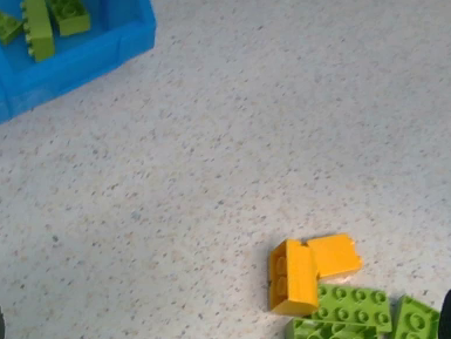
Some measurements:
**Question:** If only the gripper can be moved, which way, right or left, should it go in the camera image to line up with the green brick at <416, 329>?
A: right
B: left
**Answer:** A: right

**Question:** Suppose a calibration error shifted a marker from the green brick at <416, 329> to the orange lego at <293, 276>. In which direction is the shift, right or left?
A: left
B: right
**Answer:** A: left

